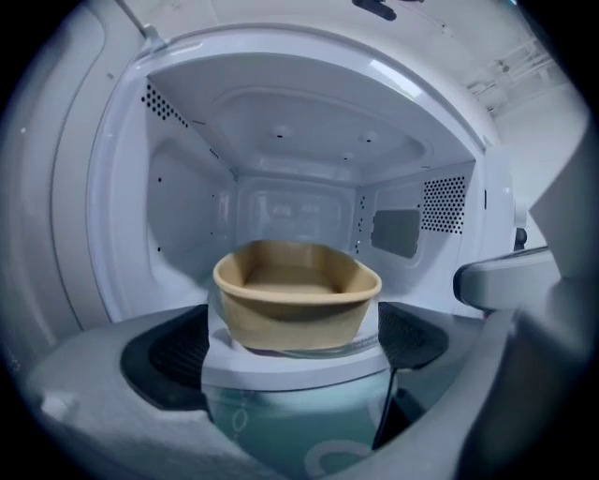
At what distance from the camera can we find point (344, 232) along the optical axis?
36.2cm

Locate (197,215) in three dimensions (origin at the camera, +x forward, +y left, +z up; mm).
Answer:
(171, 145, 33)

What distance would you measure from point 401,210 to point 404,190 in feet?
0.110

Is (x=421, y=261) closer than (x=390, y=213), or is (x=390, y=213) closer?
(x=421, y=261)

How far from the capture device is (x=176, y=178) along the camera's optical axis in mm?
113

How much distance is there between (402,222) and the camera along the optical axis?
201mm

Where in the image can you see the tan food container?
(296, 286)

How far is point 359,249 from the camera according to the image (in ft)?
1.075

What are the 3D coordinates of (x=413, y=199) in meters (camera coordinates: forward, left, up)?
(0.179, -0.174, 0.061)

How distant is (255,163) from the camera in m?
0.228

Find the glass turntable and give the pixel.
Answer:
[323,354]

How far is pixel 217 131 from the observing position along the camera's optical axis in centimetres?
12.2

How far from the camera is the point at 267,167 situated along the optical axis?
0.814ft

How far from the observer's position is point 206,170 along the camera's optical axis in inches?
6.43

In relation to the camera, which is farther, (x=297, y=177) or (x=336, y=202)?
(x=336, y=202)

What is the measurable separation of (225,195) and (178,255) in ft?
0.495

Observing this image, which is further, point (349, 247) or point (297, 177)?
point (349, 247)

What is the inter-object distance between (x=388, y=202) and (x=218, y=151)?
0.297 meters

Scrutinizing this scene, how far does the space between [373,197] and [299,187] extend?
6.64 inches
